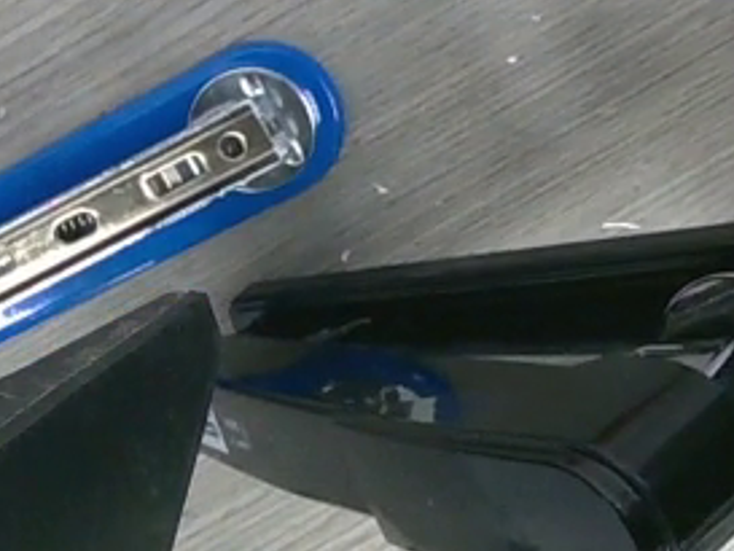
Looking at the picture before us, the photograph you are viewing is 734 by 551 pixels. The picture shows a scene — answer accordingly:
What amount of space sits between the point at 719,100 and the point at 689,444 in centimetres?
14.8

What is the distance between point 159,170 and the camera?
0.231 m

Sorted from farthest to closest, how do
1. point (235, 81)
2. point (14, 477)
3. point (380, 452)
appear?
point (235, 81) → point (380, 452) → point (14, 477)

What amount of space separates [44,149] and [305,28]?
0.217 feet

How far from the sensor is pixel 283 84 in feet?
0.800

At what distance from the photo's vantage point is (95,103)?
9.99 inches

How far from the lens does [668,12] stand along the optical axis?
24.9cm

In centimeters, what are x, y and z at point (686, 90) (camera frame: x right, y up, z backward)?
(8.0, 4.6, -25.4)

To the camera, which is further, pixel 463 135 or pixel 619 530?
pixel 463 135

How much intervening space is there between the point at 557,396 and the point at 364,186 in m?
0.122

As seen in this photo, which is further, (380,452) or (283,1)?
(283,1)

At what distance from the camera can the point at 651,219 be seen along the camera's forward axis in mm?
262

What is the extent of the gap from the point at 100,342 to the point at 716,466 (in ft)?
0.252

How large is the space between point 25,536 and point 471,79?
0.578 ft

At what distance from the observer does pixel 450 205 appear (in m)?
0.261

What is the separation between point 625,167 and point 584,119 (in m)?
0.016

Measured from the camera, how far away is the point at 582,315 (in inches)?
7.20

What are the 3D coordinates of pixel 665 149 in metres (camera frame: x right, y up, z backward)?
(0.075, 0.032, -0.258)

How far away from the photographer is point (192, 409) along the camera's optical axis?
0.483ft

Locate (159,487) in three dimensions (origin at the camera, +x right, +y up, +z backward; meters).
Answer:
(-0.025, -0.026, -0.136)

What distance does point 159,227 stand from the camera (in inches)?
9.29

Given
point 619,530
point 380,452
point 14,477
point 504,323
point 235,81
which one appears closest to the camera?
point 14,477

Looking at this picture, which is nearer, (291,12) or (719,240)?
(719,240)
